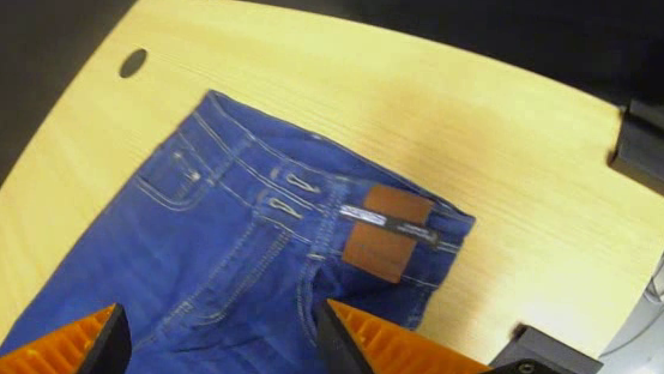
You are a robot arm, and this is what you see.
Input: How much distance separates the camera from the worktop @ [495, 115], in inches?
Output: 10.7 inches
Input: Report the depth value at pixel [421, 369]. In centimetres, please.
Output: 10.1 centimetres
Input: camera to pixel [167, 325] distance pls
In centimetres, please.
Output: 27.3 centimetres
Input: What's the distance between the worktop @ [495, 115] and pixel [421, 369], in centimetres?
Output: 22.7 centimetres
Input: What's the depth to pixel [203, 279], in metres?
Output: 0.282 metres
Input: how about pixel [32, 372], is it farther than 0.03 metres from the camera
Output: Yes
